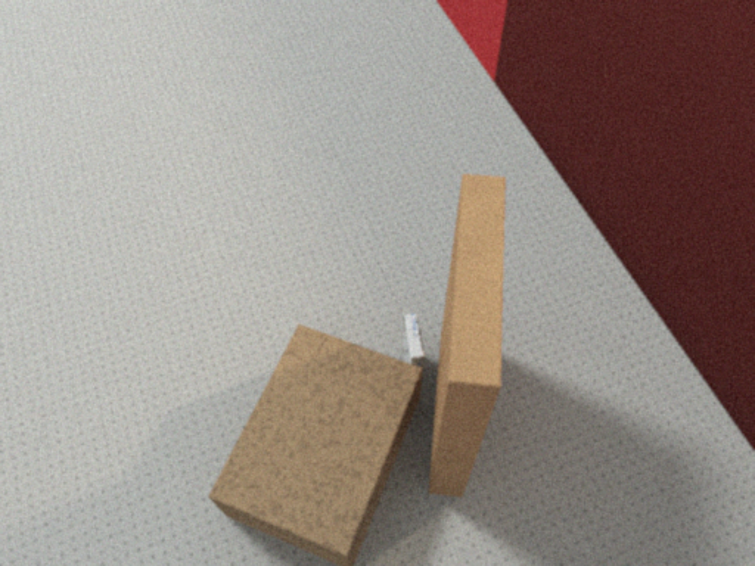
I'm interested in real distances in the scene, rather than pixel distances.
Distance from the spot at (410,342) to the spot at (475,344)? 160 mm
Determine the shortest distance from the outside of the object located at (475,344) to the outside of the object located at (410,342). 12 mm
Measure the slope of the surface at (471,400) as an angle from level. 90 deg
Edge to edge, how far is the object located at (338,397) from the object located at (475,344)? 12 mm
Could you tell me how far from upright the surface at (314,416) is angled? 90 deg
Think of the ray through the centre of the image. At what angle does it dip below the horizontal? 58 deg
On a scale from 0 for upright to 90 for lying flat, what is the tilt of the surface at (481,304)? 90 deg
